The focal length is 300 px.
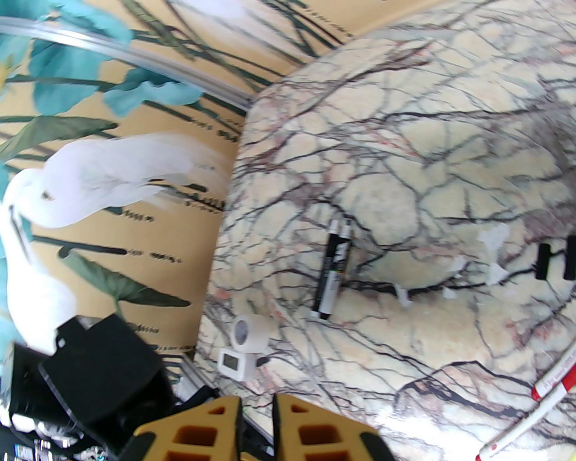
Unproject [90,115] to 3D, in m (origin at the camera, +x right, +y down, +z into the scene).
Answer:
(-0.413, -0.286, 0.607)

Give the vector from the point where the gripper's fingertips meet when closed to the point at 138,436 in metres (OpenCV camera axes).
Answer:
(-0.032, 0.001, -0.034)

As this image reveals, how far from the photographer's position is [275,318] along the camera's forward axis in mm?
473

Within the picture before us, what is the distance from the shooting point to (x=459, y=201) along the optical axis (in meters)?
0.26

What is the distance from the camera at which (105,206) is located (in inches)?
25.26

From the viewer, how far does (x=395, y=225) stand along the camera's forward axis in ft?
1.07

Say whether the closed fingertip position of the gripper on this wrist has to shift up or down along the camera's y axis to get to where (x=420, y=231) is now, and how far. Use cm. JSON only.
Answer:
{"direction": "up", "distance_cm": 5.1}

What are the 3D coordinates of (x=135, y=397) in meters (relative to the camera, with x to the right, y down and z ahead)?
(-0.041, 0.055, 0.083)

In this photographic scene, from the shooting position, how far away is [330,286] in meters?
0.37

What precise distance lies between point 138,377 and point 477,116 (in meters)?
0.37

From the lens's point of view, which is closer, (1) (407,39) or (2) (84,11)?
(1) (407,39)

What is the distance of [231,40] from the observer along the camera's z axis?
0.57 metres

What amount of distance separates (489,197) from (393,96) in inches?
8.18

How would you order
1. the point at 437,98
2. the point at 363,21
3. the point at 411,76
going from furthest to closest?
the point at 363,21, the point at 411,76, the point at 437,98

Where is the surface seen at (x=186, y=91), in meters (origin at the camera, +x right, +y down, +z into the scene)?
(-0.200, -0.385, 0.738)

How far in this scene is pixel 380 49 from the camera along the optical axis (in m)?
0.40

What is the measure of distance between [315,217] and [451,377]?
11.88 inches

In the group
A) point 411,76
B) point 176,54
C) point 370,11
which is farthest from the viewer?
point 176,54

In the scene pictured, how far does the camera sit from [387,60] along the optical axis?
380mm

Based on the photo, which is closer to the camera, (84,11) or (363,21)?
(363,21)

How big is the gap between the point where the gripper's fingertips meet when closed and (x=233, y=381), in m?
0.49

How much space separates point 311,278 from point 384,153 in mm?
202

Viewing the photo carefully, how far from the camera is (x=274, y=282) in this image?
0.49m

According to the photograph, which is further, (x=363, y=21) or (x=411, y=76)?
(x=363, y=21)

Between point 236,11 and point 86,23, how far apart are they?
394mm

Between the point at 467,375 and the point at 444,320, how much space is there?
64 mm

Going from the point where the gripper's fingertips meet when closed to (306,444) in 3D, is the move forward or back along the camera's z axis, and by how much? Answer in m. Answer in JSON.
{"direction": "back", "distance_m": 0.020}
